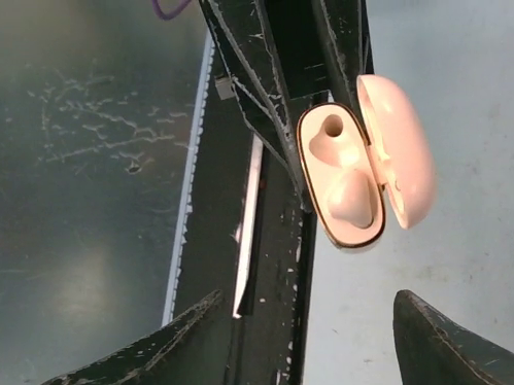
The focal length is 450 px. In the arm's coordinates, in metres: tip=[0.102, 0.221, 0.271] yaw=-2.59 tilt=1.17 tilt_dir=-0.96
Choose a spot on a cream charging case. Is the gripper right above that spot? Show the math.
Cream charging case: pixel (362, 164)
Spot straight below the gripper: (353, 347)
Error right in the image ≈ 0.019 m
Error up in the image ≈ 0.045 m
Image right, in the arm's axes = (cos(yaw), sin(yaw)) = (cos(-2.59), sin(-2.59)) = (-0.852, -0.524)
Image up, in the arm's axes = (-sin(yaw), cos(yaw)) = (0.524, -0.852)
Move = error right · image right + error up · image up = 0.019 · (-0.852, -0.524) + 0.045 · (0.524, -0.852) = (0.007, -0.048) m
Target = tip + move = (0.102, 0.221) + (0.007, -0.048) = (0.109, 0.173) m
Length of the move = √(0.007² + (-0.048)²) = 0.049 m
Lined up (within 0.02 m)? 0.049 ≥ 0.02, so no
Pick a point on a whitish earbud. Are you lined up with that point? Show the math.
Whitish earbud: pixel (349, 200)
Spot straight below the gripper: (353, 347)
Error right in the image ≈ 0.014 m
Error up in the image ≈ 0.031 m
Image right, in the arm's axes = (cos(yaw), sin(yaw)) = (cos(-2.59), sin(-2.59)) = (-0.852, -0.524)
Image up, in the arm's axes = (-sin(yaw), cos(yaw)) = (0.524, -0.852)
Move = error right · image right + error up · image up = 0.014 · (-0.852, -0.524) + 0.031 · (0.524, -0.852) = (0.004, -0.034) m
Target = tip + move = (0.102, 0.221) + (0.004, -0.034) = (0.106, 0.187) m
Length of the move = √(0.004² + (-0.034)²) = 0.034 m
Lined up (within 0.02 m)? 0.034 ≥ 0.02, so no
